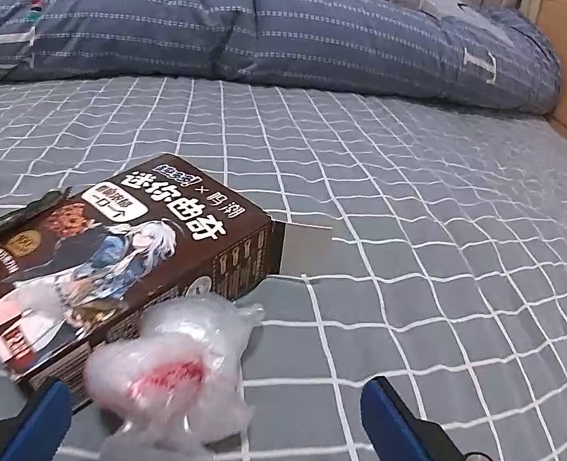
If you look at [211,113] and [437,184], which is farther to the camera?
[211,113]

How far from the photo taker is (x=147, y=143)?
0.394 m

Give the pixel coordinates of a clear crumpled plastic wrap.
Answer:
(176, 373)

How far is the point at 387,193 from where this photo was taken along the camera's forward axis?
14.58 inches

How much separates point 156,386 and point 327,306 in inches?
5.21

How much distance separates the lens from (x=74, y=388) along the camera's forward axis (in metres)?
0.134

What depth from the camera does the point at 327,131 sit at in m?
0.514

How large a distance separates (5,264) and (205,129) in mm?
342

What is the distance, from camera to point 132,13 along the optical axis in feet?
1.777

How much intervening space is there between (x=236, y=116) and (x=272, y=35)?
216 millimetres

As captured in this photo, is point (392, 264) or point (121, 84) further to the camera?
point (121, 84)

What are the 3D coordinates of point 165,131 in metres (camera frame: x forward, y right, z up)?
(0.429, -0.134, 0.119)

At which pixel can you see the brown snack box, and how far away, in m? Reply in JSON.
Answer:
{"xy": [123, 273], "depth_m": 0.156}

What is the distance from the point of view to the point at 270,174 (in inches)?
14.48

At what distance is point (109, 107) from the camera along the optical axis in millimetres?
490

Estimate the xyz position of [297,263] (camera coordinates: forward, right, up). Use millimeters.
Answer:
(228, 9, -19)

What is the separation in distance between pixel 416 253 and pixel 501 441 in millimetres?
157

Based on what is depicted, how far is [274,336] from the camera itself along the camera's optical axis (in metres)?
0.200
